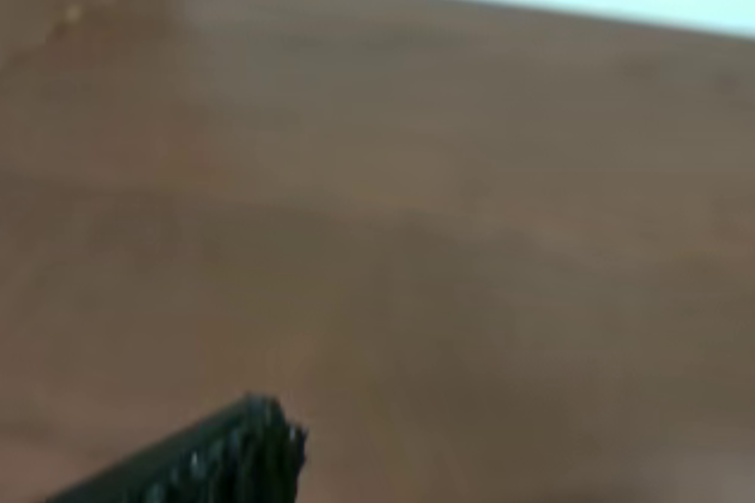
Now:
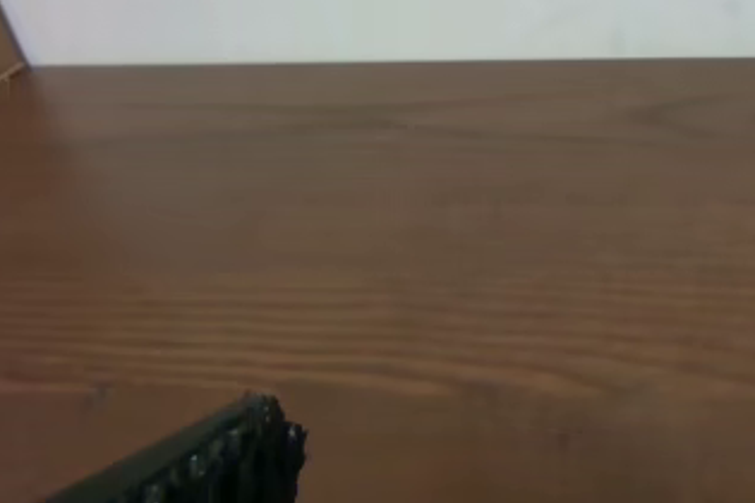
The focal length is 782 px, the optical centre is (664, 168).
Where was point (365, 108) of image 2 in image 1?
[429, 31]
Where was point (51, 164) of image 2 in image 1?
[210, 45]
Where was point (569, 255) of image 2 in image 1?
[570, 160]
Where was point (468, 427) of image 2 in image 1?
[507, 253]
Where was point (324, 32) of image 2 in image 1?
out of view
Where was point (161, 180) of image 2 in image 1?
[292, 69]
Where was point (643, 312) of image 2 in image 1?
[612, 202]
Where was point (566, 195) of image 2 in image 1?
[571, 119]
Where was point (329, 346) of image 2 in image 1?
[423, 197]
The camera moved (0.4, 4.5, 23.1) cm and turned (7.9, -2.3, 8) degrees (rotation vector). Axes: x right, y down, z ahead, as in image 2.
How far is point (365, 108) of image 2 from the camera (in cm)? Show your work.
In image 1: (429, 31)
Lens distortion: small
Without the rotation = (429, 31) rotated by (-7.9, 2.3, -8) degrees = (456, 172)
Parallax in x = 456 − 365 = 91 px
Pixels from centre = 456 − 664 = -208 px
Depth = (focal length × move right − pixels from centre × move ahead) / parallax = (782 × 0.4 − (-208) × 23.1) / 91 = (312.8 − (-4804.8)) / 91 = 5117.6 / 91 = 56.2 cm
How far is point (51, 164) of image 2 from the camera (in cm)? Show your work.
In image 1: (210, 45)
Lens distortion: too large to triangulate
Estimated depth ≈ 49.4 cm
